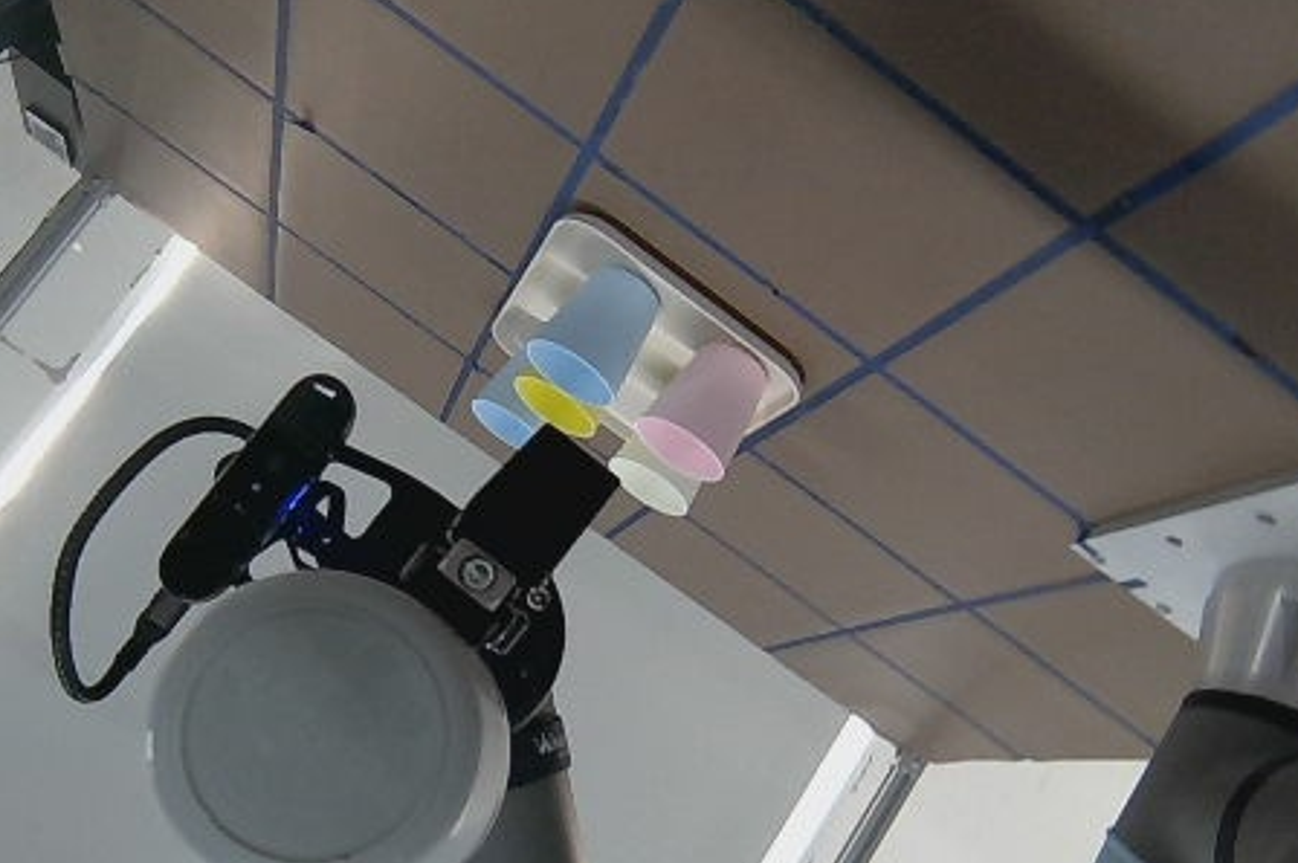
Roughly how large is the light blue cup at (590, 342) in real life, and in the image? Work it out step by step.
Actual size ≈ 9.8 cm
Endpoints: (560, 387), (636, 274)
Apparent size = √((636 − 560)² + (387 − 274)²) = 136 px
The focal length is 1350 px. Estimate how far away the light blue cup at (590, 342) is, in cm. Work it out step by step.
Distance from the camera = focal length × actual size / apparent size = 1350 × 9.8 / 136 = 97.3 cm
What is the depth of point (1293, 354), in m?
0.668
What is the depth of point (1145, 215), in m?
0.646
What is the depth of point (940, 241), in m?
0.755
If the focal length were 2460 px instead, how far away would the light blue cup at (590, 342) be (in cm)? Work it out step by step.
Distance from the camera = focal length × actual size / apparent size = 2460 × 9.8 / 136 = 177.3 cm
